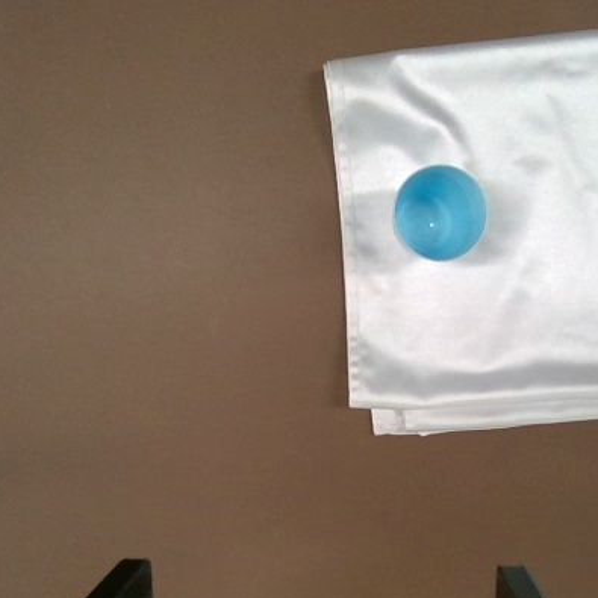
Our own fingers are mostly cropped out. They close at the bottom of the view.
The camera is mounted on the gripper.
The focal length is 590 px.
> To grab the blue cup, do I steer left or right? Reply in plain English.
The blue cup is positioned to the gripper's right.
> Forward gap along the tool axis between gripper tips and the blue cup in millimetres? Reply in plain English.
The approach depth from the fingertips to the blue cup is about 306 mm.
